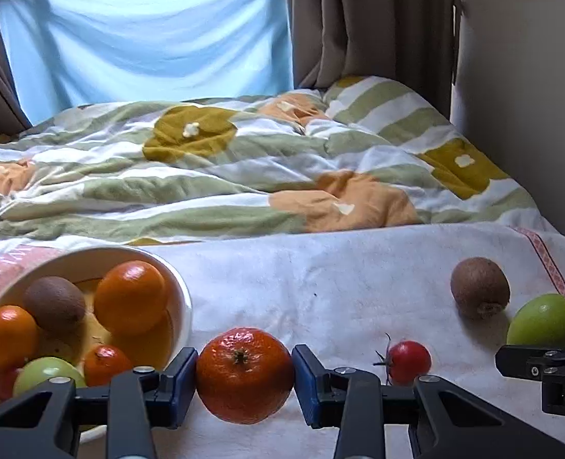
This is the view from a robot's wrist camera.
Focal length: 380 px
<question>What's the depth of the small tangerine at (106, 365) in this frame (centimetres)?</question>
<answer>about 22.4 centimetres</answer>
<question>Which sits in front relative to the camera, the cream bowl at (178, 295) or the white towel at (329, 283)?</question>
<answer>the cream bowl</answer>
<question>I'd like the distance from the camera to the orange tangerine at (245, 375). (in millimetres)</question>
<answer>about 121 millimetres</answer>
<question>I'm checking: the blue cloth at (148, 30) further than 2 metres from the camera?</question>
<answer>no</answer>
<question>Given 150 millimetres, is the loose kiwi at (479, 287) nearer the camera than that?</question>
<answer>no</answer>
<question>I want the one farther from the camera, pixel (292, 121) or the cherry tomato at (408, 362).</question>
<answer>pixel (292, 121)</answer>
